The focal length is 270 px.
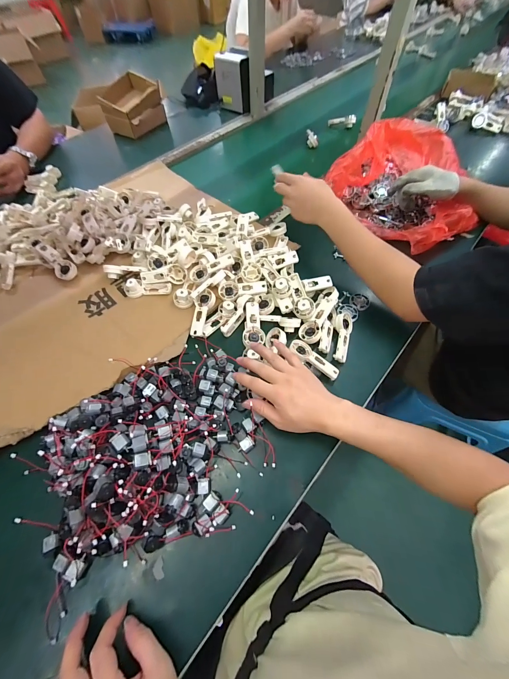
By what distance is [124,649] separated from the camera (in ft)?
0.93

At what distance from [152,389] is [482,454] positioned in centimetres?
46.0

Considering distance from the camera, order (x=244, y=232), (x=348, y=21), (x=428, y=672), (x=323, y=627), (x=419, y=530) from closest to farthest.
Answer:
(x=428, y=672), (x=323, y=627), (x=244, y=232), (x=419, y=530), (x=348, y=21)

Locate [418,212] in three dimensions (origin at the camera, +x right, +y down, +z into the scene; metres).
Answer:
(0.402, -0.311, 0.659)

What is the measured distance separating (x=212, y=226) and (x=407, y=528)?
113.6 cm

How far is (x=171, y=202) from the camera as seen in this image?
736mm

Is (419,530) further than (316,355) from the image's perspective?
Yes

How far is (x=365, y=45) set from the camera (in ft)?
4.66

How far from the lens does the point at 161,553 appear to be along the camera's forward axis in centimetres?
35.1

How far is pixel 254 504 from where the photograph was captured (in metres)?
0.38

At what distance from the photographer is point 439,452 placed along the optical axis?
12.72 inches

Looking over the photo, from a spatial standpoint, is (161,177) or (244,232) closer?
(244,232)

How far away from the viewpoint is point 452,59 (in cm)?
171.6

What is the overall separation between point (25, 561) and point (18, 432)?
171 mm

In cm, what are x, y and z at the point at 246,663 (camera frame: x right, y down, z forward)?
(-1.1, 42.6, 35.4)

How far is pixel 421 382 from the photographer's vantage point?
70.6 centimetres

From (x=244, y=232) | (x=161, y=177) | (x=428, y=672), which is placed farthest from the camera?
(x=161, y=177)

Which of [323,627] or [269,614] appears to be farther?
[269,614]

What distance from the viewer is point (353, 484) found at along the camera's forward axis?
3.434 feet

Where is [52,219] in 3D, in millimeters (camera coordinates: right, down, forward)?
(-475, -282, 634)

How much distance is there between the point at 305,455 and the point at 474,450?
208mm

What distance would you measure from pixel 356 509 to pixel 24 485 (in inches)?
41.26

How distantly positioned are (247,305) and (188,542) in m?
0.37
